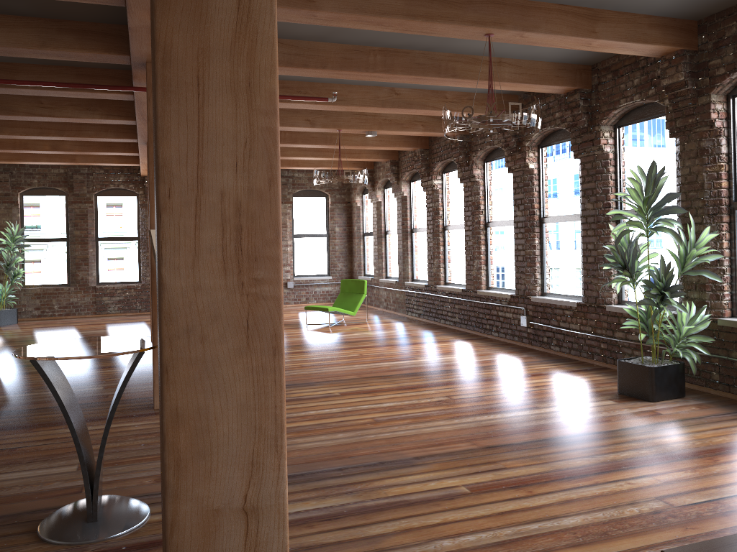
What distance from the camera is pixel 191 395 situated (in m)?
1.49

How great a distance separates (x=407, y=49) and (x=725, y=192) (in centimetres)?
327

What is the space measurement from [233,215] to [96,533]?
7.80 ft

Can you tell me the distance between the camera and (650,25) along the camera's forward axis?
5.62m

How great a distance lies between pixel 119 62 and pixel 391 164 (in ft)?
24.4

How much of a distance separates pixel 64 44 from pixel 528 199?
19.0 ft

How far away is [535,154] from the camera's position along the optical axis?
8503 mm

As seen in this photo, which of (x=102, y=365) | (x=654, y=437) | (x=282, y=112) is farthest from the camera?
(x=282, y=112)

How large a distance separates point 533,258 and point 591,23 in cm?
373

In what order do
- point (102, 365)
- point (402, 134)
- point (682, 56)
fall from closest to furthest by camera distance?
1. point (682, 56)
2. point (102, 365)
3. point (402, 134)

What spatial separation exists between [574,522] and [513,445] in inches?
48.1

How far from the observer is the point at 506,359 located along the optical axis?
25.2 ft

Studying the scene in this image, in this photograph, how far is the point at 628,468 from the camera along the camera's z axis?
391cm

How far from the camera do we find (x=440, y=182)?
37.0 ft

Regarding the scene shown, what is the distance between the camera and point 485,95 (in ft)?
16.0

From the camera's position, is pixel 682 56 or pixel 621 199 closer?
pixel 682 56

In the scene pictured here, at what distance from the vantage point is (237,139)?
153 centimetres

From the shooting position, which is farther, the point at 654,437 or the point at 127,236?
the point at 127,236

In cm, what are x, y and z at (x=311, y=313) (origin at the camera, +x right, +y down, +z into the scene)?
(-123, 143, 1373)

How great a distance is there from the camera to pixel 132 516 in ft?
10.7

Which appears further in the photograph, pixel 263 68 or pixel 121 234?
pixel 121 234

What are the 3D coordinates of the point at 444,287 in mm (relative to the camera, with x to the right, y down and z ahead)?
(1304, 710, 10947)

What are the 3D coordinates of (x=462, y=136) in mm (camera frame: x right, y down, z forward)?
(823, -962, 5588)
